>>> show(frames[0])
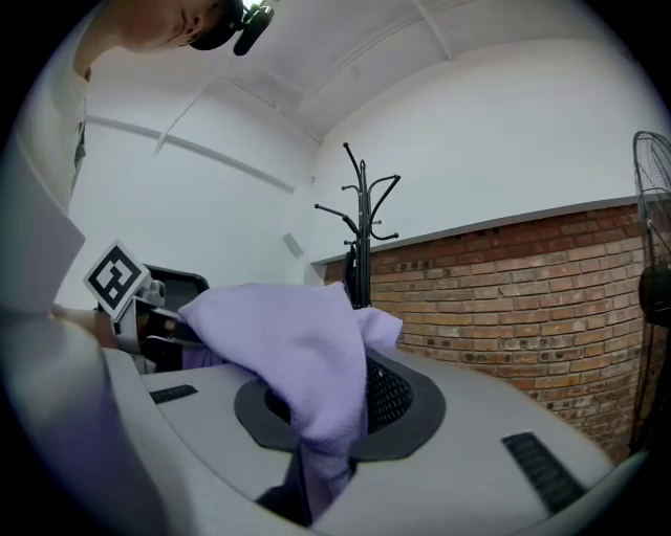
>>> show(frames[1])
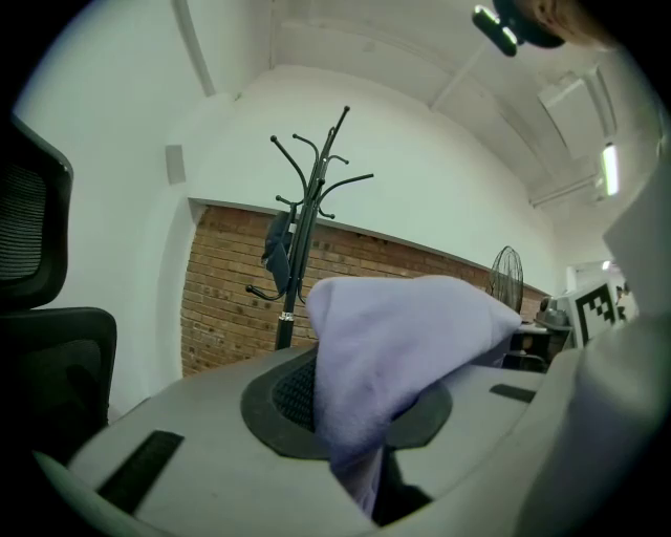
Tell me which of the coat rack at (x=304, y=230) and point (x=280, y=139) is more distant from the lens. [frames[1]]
point (x=280, y=139)

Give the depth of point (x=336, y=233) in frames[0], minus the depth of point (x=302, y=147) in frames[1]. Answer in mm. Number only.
328

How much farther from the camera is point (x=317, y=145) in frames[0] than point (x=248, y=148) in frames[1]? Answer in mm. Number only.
910

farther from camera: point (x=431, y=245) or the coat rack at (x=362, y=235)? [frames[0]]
point (x=431, y=245)

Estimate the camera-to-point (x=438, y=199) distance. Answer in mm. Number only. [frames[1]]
937

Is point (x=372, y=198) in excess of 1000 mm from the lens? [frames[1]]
Nope

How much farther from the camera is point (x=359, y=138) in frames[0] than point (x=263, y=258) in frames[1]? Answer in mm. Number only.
658

